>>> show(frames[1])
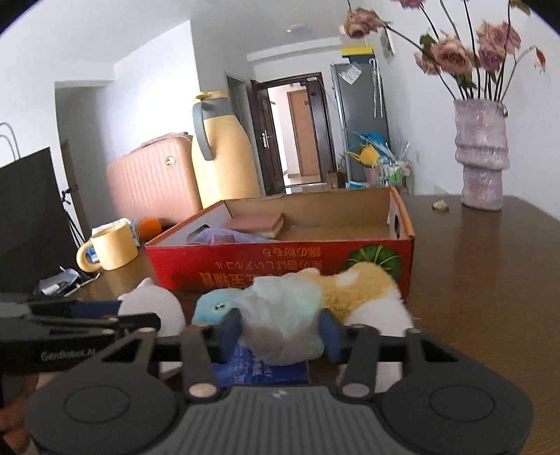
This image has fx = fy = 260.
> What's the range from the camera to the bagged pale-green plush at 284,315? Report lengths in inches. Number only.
5.7
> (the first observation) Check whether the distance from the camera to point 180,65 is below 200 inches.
Yes
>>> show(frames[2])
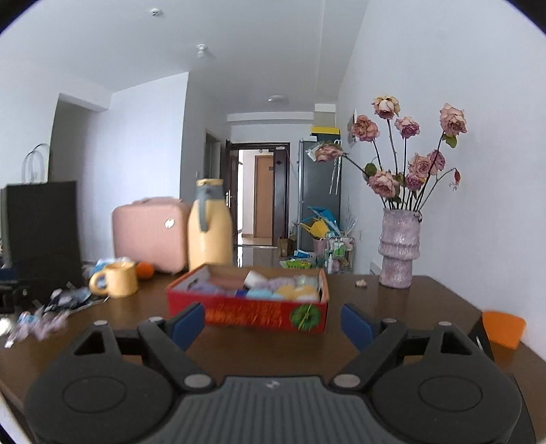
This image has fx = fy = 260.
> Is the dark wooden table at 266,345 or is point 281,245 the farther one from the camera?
point 281,245
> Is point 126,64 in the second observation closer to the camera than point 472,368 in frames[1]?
No
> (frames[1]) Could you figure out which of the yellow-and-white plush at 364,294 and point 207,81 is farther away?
point 207,81
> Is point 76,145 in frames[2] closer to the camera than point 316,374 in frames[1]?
No
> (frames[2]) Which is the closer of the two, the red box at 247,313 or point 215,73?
red box at 247,313
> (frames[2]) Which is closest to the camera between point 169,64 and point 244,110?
point 169,64
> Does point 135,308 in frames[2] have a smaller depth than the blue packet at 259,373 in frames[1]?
No
